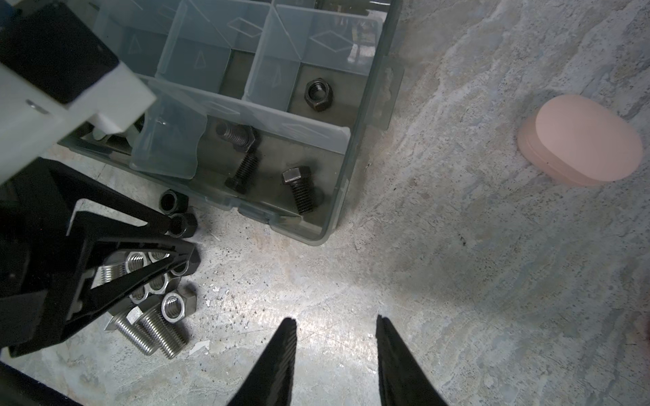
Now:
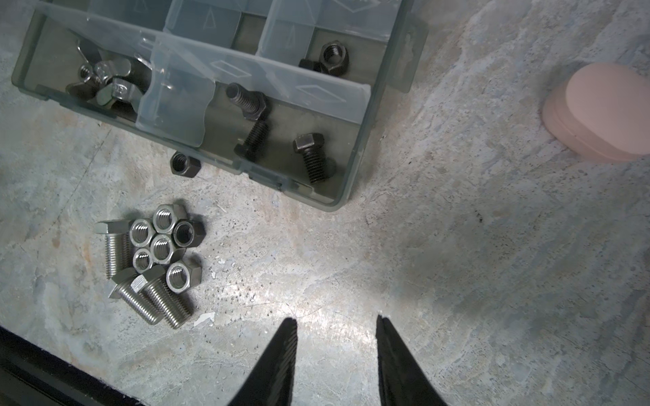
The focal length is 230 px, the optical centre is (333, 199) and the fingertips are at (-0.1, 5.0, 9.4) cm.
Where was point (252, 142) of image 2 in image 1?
[242, 175]
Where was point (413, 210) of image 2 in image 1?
[400, 235]
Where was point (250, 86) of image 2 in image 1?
[239, 121]
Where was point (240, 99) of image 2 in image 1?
[229, 135]
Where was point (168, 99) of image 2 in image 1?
[161, 135]
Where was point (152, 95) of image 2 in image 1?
[146, 133]
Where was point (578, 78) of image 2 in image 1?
[546, 110]
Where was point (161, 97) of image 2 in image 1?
[154, 134]
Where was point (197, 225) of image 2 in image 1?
[192, 254]
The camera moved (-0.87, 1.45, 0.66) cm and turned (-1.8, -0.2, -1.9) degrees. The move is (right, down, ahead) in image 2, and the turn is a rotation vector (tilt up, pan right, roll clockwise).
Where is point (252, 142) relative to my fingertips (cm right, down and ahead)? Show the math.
In image 1: (242, 175)
Lens distortion: small, but non-square pixels can throw off triangulation
Depth ≈ 18.2 cm
Right of the camera ≈ -6.4 cm
Down from the camera ≈ -4.2 cm
From the fingertips = (right, down, depth) - fingertips = (-6.4, -4.2, 18.2) - (-0.1, 5.0, 9.4) = (-6.3, -9.2, 8.8) cm
Between the fingers? no
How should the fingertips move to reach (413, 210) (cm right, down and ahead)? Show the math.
In image 1: (400, 235)
Lens distortion: small, but non-square pixels can throw off triangulation
Depth ≈ 16.9 cm
Right of the camera = (x - centre x) * depth / focal length = (413 - 333) * 16.9 / 230 = 5.9 cm
Down from the camera = (y - centre y) * depth / focal length = (210 - 199) * 16.9 / 230 = 0.8 cm
From the fingertips = (right, down, depth) - fingertips = (5.9, 0.8, 16.9) - (-0.1, 5.0, 9.4) = (6.0, -4.2, 7.5) cm
Between the fingers? no
